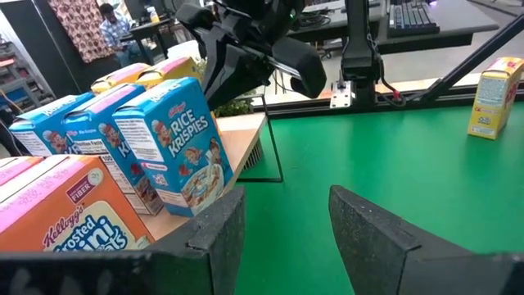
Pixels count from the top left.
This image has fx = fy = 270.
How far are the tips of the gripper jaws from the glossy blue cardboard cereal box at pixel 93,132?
That's about 20.2 centimetres.
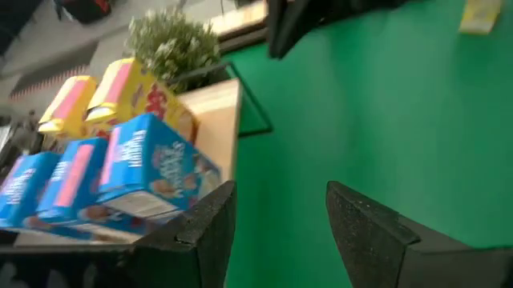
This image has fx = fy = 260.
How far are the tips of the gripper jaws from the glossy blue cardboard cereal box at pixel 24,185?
That's about 25.5 centimetres.
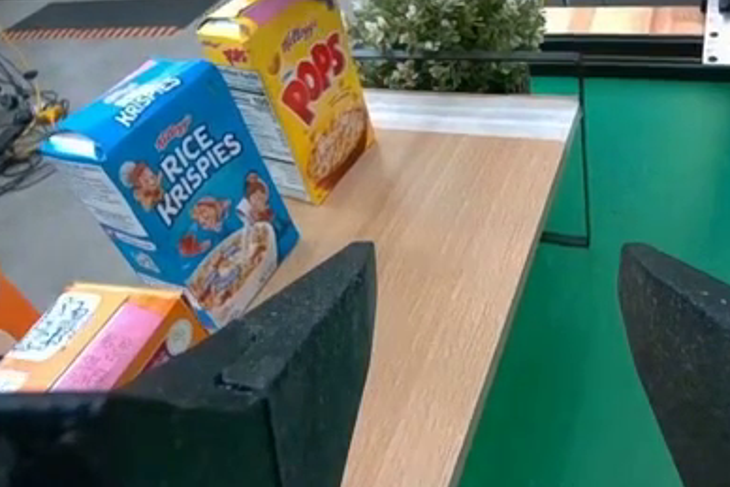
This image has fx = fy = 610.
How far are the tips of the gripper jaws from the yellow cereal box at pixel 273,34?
That's about 25.3 centimetres.
